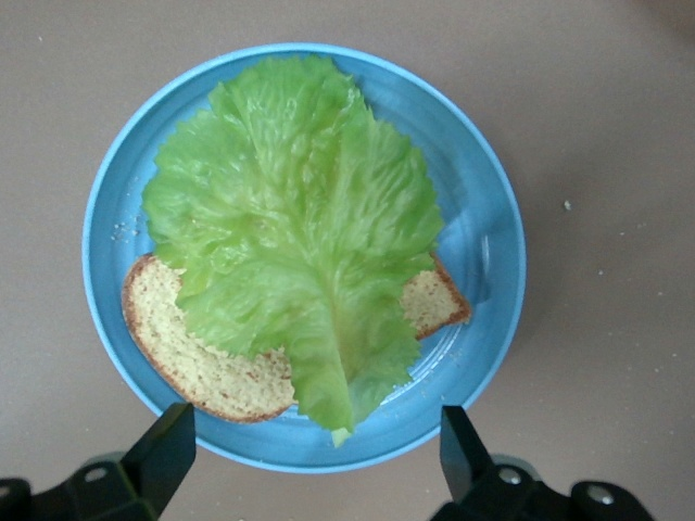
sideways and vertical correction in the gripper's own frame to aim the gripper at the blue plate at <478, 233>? right: 6.9 centimeters and up: 6.9 centimeters
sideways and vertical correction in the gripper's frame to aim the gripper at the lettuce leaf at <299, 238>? left: 0.9 centimeters and up: 6.9 centimeters
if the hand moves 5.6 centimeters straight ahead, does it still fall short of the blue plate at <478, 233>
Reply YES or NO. NO
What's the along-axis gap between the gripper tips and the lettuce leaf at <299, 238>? 0.9 centimeters
